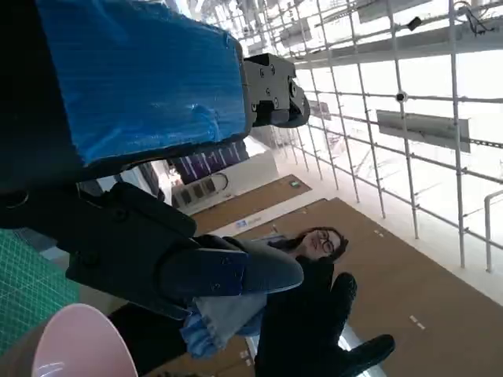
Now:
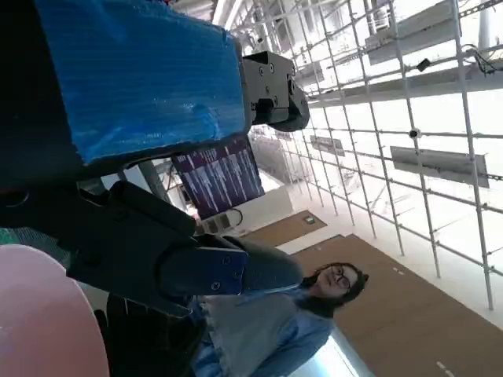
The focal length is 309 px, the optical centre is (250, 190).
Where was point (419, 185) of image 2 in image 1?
[403, 150]
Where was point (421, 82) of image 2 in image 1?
[411, 42]
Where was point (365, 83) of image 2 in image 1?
[353, 43]
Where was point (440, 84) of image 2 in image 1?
[430, 45]
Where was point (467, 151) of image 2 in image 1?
[451, 116]
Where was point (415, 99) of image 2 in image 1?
[404, 60]
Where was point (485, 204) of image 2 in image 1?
[465, 168]
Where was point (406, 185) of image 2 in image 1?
[390, 150]
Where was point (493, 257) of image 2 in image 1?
[469, 219]
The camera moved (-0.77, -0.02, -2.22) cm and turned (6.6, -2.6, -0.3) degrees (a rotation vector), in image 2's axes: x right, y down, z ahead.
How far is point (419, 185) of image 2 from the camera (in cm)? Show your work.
Match in image 1: (403, 150)
Lens distortion: small
Without the rotation = (403, 150) rotated by (-6.6, 2.6, 0.3) degrees = (420, 186)
Shift in x = 420 − 419 = 1 px, too small to triangulate
Depth by eye ≈ 318.0 cm
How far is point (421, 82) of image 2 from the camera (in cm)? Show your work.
Match in image 1: (411, 42)
Lens distortion: small
Without the rotation = (411, 42) rotated by (-6.6, 2.6, 0.3) degrees = (422, 82)
Shift in x = 422 − 421 = 1 px, too small to triangulate
Depth by eye ≈ 271.3 cm
